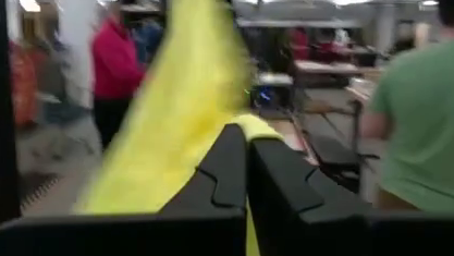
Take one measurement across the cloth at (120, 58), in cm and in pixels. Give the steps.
True size ≈ 30.0 cm
Endpoints: (93, 60), (136, 57)
Size in the image = √((136 − 93)² + (60 − 57)²) = 43 px
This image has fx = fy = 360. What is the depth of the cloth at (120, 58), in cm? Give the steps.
Depth = focal length × true size / size in the image = 360 × 30.0 / 43 = 251.2 cm
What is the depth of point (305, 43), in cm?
497.1
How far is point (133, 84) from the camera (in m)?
2.378
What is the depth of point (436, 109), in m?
0.983
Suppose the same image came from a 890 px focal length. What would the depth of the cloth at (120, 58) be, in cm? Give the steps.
Depth = focal length × true size / size in the image = 890 × 30.0 / 43 = 620.9 cm
